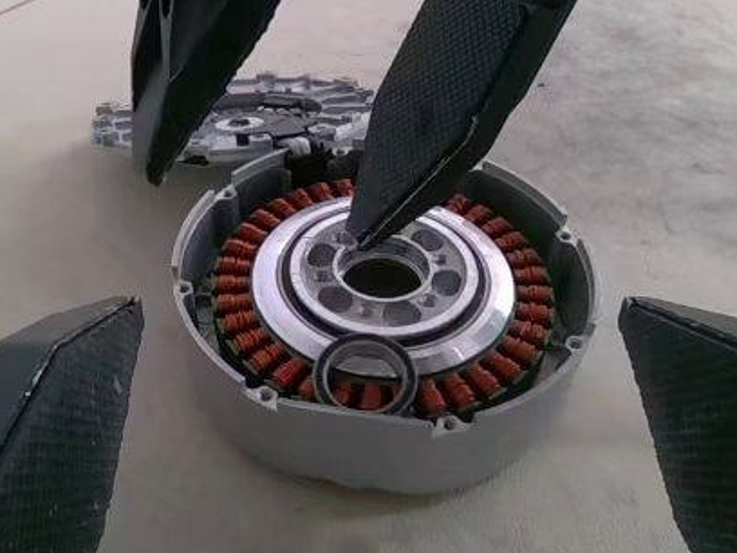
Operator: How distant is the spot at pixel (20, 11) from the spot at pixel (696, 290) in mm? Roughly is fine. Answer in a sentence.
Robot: From the spot at pixel (696, 290) to the spot at pixel (20, 11) it is 286 millimetres.
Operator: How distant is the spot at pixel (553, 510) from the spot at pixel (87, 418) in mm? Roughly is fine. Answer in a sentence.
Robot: From the spot at pixel (87, 418) to the spot at pixel (553, 510) it is 104 millimetres.
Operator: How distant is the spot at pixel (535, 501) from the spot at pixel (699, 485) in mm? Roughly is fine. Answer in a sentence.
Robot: From the spot at pixel (699, 485) to the spot at pixel (535, 501) it is 71 millimetres.
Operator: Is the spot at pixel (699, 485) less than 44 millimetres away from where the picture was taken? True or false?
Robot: false
